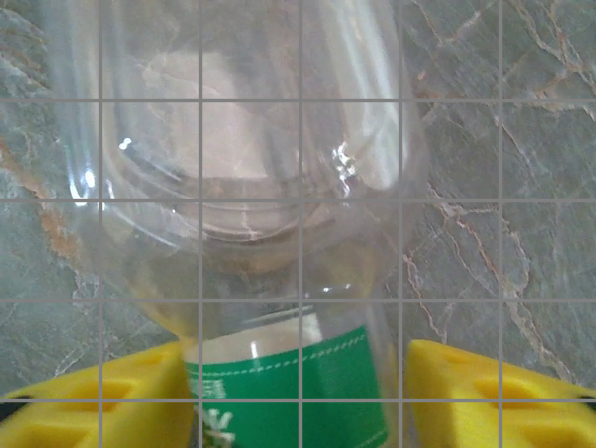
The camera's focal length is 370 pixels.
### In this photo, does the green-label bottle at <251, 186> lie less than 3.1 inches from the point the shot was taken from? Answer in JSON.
{"answer": false}

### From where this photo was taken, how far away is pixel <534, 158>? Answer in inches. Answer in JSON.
{"answer_in": 5.0}

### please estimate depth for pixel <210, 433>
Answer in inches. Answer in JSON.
{"answer_in": 2.4}

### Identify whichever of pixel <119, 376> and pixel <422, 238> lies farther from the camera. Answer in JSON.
{"answer": "pixel <422, 238>"}

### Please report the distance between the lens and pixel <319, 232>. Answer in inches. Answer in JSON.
{"answer_in": 4.2}

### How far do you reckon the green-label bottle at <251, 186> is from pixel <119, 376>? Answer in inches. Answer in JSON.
{"answer_in": 2.2}

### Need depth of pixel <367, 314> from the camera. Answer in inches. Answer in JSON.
{"answer_in": 4.2}

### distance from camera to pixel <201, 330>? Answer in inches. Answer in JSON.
{"answer_in": 3.9}

